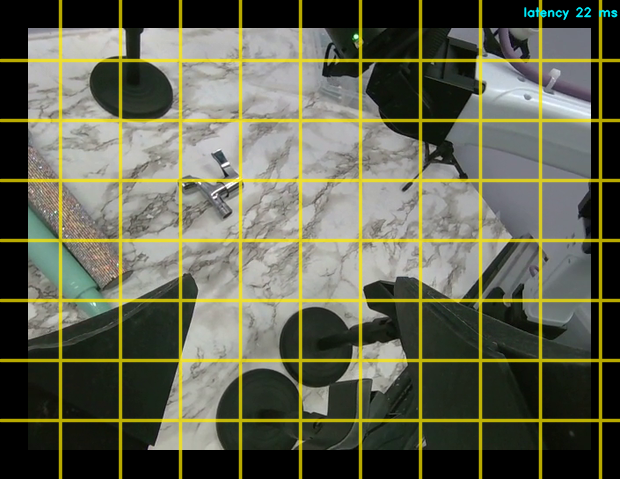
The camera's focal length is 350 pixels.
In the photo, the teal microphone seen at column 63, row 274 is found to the left of the gripper.
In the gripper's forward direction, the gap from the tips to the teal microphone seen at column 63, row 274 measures thirteen centimetres.
